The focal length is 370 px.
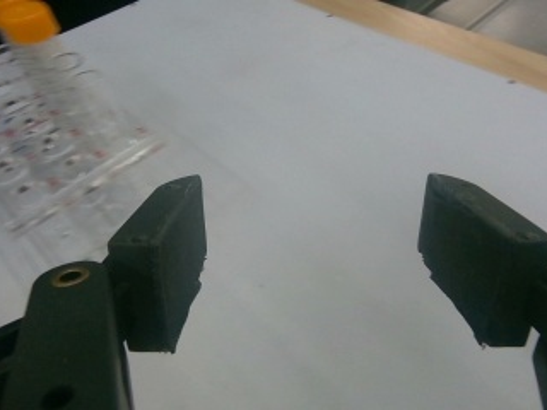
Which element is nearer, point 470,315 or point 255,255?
point 470,315

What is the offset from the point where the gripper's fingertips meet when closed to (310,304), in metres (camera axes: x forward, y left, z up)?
(0.092, -0.007, -0.048)

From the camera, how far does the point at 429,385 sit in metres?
0.17

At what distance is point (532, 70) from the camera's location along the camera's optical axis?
1.178 feet

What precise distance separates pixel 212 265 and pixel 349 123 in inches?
6.17

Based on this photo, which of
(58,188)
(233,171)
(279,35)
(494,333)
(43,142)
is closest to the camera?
(494,333)

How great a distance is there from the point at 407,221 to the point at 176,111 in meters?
0.20

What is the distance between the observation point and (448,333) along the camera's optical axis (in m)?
0.19

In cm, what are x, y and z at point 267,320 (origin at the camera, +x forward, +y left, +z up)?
(20.0, 0.3, -6.2)

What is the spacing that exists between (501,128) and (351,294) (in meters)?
0.19

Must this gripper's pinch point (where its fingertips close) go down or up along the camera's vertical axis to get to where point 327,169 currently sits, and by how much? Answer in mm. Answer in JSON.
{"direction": "up", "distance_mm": 31}

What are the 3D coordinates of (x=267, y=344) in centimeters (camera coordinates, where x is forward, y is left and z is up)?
(19.2, 0.3, -7.2)

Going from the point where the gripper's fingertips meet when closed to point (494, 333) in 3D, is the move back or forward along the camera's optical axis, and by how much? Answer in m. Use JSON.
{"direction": "back", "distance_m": 0.037}

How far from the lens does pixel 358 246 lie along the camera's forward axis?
224 mm

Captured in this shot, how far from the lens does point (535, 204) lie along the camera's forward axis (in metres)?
0.24

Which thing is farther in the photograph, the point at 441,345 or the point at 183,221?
the point at 441,345

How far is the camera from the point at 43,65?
18.7 cm

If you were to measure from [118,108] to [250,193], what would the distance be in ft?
0.50

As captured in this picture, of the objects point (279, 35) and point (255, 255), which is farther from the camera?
point (279, 35)

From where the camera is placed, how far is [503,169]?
0.26 metres

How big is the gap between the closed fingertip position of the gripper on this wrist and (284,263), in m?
0.11

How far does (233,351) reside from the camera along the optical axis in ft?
0.63

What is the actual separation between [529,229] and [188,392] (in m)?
0.17

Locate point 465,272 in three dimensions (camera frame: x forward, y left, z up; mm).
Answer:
(82, -43, -15)

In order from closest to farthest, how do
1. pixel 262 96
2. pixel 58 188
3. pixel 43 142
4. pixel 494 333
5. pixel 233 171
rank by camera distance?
1. pixel 494 333
2. pixel 58 188
3. pixel 43 142
4. pixel 233 171
5. pixel 262 96

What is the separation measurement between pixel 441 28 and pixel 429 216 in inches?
16.27

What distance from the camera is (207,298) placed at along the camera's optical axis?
8.26 inches
